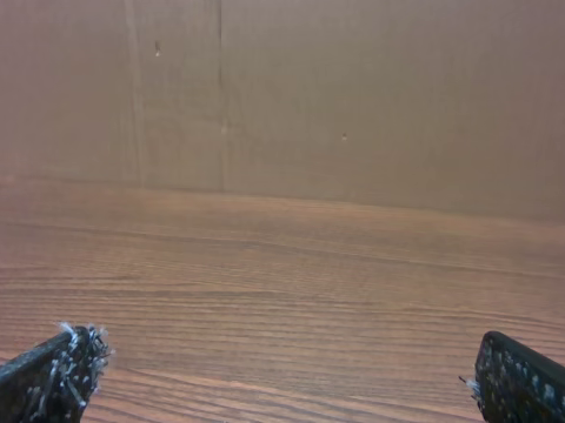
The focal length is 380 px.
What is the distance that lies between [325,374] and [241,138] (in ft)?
1.33

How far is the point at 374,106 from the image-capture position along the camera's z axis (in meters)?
0.57

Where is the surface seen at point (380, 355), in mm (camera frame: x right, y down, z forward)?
(87, 127, 334)

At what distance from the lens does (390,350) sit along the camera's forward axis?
13.36 inches

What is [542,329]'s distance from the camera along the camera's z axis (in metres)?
0.37

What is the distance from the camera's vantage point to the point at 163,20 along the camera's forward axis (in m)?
0.56

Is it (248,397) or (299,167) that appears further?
(299,167)

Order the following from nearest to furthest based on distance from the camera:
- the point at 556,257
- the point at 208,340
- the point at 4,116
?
the point at 208,340 < the point at 556,257 < the point at 4,116

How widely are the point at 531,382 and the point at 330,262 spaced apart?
0.40 m

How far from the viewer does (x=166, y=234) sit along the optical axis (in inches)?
20.38

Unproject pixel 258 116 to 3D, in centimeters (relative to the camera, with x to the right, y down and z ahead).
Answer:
(-3.7, -14.8, 59.8)

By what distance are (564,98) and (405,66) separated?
0.752 ft

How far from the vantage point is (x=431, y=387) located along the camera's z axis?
1.001 feet

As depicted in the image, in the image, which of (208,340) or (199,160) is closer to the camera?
(208,340)

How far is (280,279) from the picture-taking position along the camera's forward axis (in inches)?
17.09

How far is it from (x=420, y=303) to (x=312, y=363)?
145 millimetres

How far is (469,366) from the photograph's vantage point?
0.32 metres

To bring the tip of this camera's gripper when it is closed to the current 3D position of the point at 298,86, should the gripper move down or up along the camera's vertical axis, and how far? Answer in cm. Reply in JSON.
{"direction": "up", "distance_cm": 22.2}

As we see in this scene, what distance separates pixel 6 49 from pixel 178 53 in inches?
11.08

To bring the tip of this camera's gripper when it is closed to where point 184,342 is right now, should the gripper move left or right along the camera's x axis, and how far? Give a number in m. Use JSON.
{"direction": "left", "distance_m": 0.090}

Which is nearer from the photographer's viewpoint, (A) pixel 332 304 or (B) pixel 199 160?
(A) pixel 332 304

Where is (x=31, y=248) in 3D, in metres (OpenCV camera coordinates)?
(-0.311, 0.046, 0.479)

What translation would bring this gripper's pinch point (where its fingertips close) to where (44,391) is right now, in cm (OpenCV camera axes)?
(-4.7, 0.0, -2.2)

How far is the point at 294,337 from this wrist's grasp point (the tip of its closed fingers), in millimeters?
270

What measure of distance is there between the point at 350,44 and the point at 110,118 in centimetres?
39.9

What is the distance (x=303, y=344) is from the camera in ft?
1.13

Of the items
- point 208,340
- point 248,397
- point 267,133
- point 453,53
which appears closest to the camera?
point 248,397
